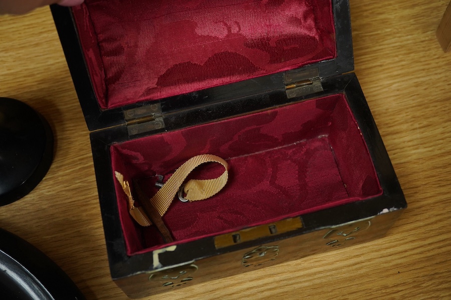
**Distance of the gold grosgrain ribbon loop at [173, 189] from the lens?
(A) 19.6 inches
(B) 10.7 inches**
(A)

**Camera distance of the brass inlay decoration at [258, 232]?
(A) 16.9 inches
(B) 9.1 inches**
(A)

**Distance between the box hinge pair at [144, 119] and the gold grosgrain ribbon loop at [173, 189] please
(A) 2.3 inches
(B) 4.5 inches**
(A)

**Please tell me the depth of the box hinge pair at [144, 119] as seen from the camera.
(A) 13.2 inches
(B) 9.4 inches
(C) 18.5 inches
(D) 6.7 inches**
(C)

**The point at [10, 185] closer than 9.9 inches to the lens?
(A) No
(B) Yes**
(A)

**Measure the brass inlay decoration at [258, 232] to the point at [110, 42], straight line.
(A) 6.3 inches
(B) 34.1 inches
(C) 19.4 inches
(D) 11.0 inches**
(A)

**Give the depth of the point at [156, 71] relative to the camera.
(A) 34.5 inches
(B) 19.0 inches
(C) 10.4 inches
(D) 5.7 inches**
(B)

